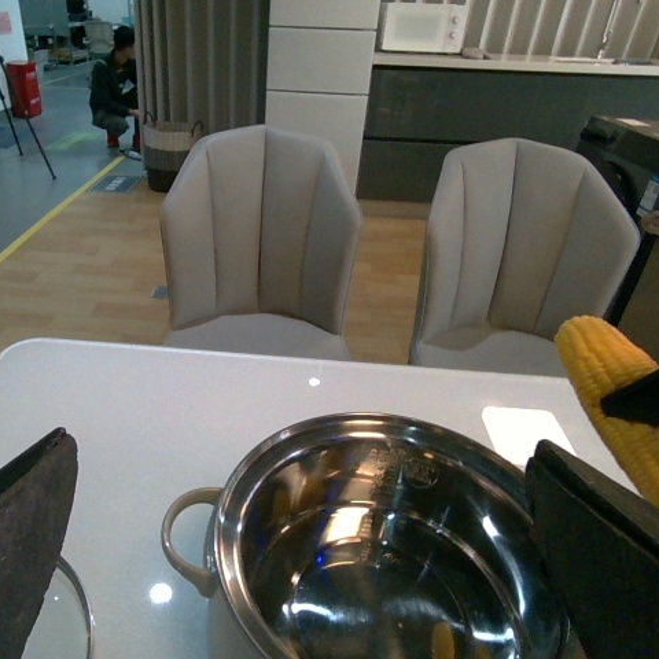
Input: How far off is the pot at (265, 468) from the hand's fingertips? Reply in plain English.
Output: Distance from the fingertips to the pot at (265, 468): 31.8 cm.
